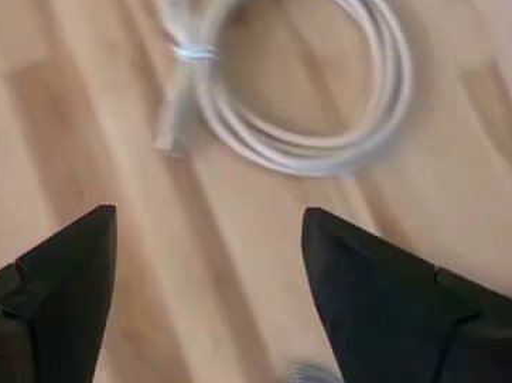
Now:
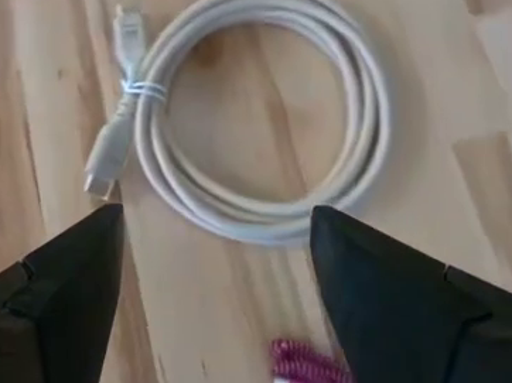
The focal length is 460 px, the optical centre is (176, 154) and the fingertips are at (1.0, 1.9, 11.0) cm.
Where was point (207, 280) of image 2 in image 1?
[277, 213]
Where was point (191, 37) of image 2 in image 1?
[234, 3]
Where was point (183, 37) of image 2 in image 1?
[227, 3]
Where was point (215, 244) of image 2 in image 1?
[279, 181]
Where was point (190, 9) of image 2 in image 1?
out of view
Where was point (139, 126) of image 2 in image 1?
[204, 86]
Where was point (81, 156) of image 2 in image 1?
[145, 120]
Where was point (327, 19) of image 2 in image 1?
out of view
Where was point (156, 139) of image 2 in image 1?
[221, 95]
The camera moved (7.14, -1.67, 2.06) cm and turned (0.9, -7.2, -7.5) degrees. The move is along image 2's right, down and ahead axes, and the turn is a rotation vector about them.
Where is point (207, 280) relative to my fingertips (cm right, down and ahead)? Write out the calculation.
In image 1: (277, 213)
Lens distortion: small
With the camera's turn undone = (277, 213) rotated by (-0.9, 7.2, 7.5) degrees = (330, 240)
Disparity in x = 330 - 207 = 123 px
Pixels from centre = 330 - 176 = 154 px
Depth = (focal length * move right - pixels from centre * move ahead) / disparity = (460 * 7.14 - 154 * 2.06) / 123 = (3284.4 - 317.24) / 123 = 2967.16 / 123 = 24.1 cm
Right of the camera = (x - centre x) * depth / focal length = (207 - 176) * 24.1 / 460 = 1.6 cm
Down from the camera = (y - centre y) * depth / focal length = (280 - 154) * 24.1 / 460 = 6.6 cm
Offset = (right, down, depth) - fingertips = (1.6, 6.6, 24.1) - (1.0, 1.9, 11.0) = (0.6, 4.7, 13.1) cm
If I closed now, would that point be between the fingertips? no
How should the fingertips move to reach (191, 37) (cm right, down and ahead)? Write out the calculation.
In image 1: (234, 3)
Lens distortion: small
With the camera's turn undone = (234, 3) rotated by (-0.9, 7.2, 7.5) degrees = (313, 20)
Disparity in x = 313 - 191 = 122 px
Pixels from centre = 313 - 176 = 137 px
Depth = (focal length * move right - pixels from centre * move ahead) / disparity = (460 * 7.14 - 137 * 2.06) / 122 = (3284.4 - 282.22) / 122 = 3002.18 / 122 = 24.6 cm
Right of the camera = (x - centre x) * depth / focal length = (191 - 176) * 24.6 / 460 = 0.8 cm
Down from the camera = (y - centre y) * depth / focal length = (37 - 154) * 24.6 / 460 = -6.3 cm
Offset = (right, down, depth) - fingertips = (0.8, -6.3, 24.6) - (1.0, 1.9, 11.0) = (-0.2, -8.2, 13.6) cm
If I closed now, would that point be between the fingertips? no
